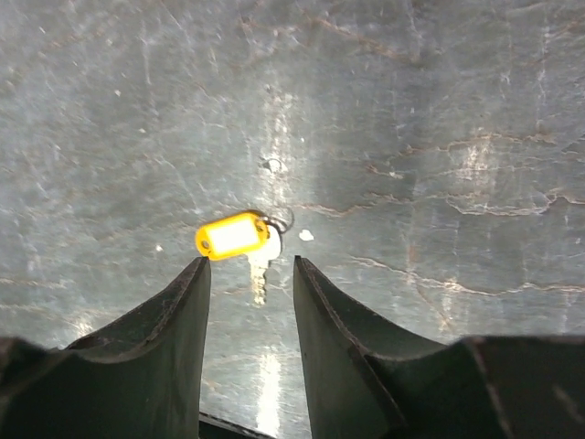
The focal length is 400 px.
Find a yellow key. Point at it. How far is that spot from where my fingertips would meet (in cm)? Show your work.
Where the fingertips would meet: pixel (250, 267), depth ~ 14.9 cm
Yellow key: pixel (232, 237), depth ~ 22.3 cm
Forward = object depth - fingertip depth = 22.3 - 14.9 = 7.4 cm
Right of the fingertips ~ -1.1 cm
Down from the fingertips ~ -0.8 cm
Total distance = sqrt(forward**2 + right**2 + down**2) = sqrt(7.4**2 + (-1.1)**2 + (-0.8)**2) = 7.5 cm
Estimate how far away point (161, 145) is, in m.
0.23
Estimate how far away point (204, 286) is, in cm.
12.7
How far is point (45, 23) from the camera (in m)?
0.23
